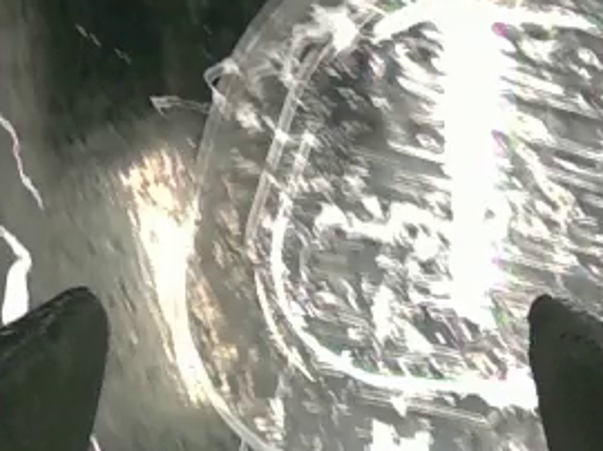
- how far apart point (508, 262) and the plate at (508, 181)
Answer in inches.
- 0.9 inches
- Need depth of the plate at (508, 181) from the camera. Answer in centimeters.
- 21.0 centimeters
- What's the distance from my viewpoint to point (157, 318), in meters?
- 0.218 meters
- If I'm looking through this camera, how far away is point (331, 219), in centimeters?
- 21.1 centimeters
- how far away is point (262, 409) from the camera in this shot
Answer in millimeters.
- 232 millimeters
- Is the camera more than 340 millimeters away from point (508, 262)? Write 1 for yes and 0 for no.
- 0
